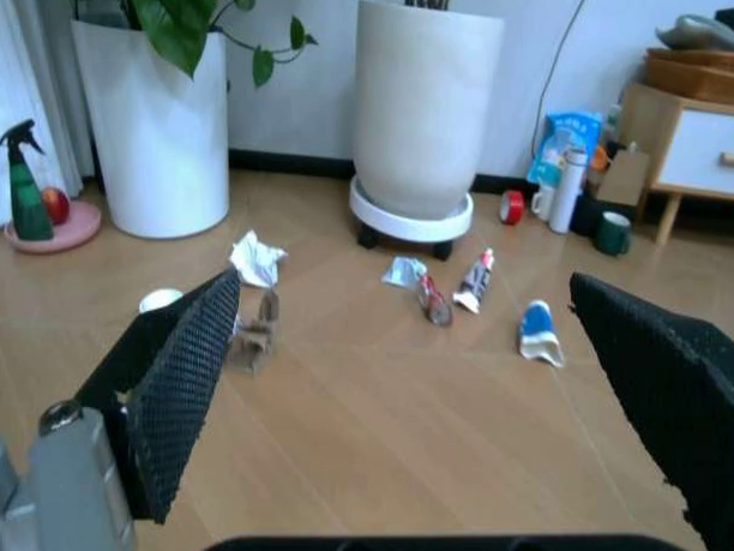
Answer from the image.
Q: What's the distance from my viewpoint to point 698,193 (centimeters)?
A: About 132.4 centimeters.
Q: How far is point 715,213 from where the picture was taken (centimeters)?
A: About 170.3 centimeters.
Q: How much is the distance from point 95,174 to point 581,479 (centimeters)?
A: About 155.7 centimeters.
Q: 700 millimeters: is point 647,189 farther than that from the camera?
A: Yep.
